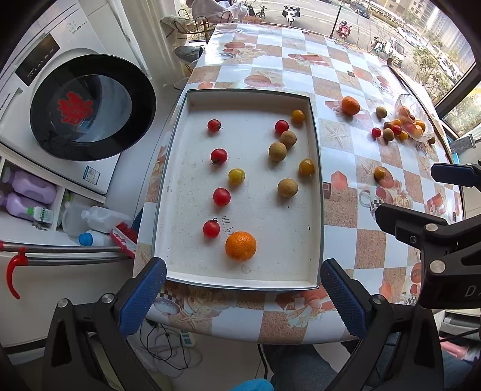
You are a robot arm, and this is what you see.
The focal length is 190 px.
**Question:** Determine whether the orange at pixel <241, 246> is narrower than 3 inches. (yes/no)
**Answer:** Yes

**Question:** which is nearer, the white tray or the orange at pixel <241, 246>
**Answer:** The orange

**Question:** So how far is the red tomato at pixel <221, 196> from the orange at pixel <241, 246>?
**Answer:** 2.7 inches

